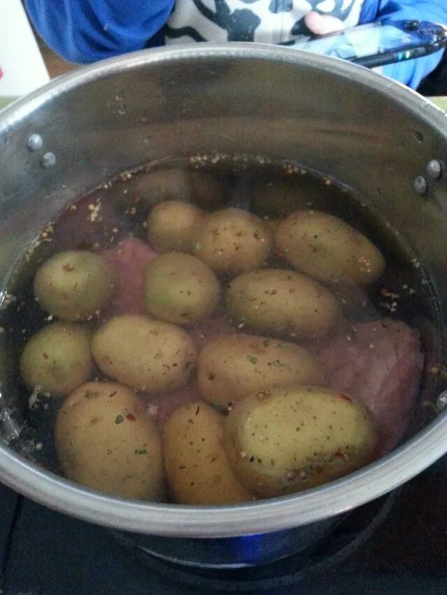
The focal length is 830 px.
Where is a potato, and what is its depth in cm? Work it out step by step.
Position in the image: (297, 439)
Edge pixels: (225, 447), (374, 429)
Apparent size = √((374 − 225)² + (447 − 429)²) = 150 px
Actual size ≈ 8.3 cm
Depth = focal length × actual size ÷ apparent size = 830 × 8.3 ÷ 150 = 45.9 cm
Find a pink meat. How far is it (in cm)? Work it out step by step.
Position in the image: (378, 372)
Edge pixels: (360, 323), (401, 434)
Apparent size = √((401 − 360)² + (434 − 323)²) = 118 px
Actual size ≈ 7.8 cm
Depth = focal length × actual size ÷ apparent size = 830 × 7.8 ÷ 118 = 54.9 cm
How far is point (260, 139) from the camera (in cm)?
65.1
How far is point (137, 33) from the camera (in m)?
0.729
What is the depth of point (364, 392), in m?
0.525
